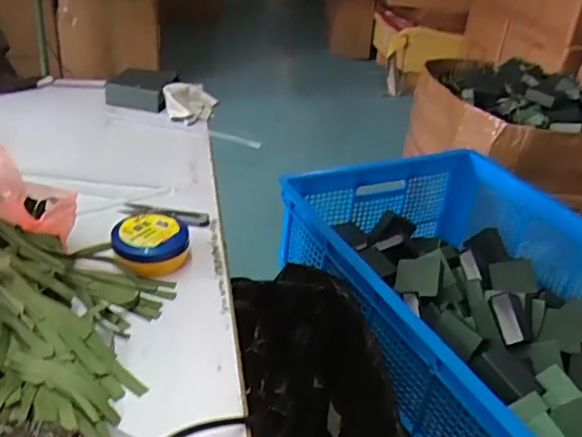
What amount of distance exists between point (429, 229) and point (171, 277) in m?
1.027

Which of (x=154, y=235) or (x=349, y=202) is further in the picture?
(x=349, y=202)

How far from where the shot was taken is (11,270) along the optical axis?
45.2 centimetres

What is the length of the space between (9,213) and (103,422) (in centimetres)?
17.5

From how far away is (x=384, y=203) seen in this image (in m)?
1.374

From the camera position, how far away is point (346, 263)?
99.6 centimetres

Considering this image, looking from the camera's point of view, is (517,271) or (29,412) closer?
(29,412)

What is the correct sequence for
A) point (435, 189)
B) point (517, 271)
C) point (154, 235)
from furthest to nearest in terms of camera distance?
point (435, 189)
point (517, 271)
point (154, 235)

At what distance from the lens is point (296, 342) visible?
102.7 cm

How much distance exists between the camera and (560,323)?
1.074 meters

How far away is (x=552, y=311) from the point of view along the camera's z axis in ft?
3.712

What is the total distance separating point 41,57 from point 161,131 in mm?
1977

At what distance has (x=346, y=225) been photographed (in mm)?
1354

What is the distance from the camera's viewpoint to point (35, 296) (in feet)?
1.447

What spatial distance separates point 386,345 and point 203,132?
1.537 feet

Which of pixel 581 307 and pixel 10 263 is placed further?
pixel 581 307

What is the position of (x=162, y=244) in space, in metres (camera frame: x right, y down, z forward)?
(-0.121, 0.024, 0.526)

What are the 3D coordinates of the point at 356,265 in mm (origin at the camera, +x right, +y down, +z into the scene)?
(112, 81, 956)

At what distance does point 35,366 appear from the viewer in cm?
40.2

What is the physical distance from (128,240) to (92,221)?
0.135m

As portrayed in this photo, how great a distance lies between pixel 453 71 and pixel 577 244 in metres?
1.030

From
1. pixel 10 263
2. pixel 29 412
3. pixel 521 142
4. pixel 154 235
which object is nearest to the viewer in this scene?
pixel 29 412

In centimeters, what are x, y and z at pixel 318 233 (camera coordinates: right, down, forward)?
(5.3, 2.8, 107.2)
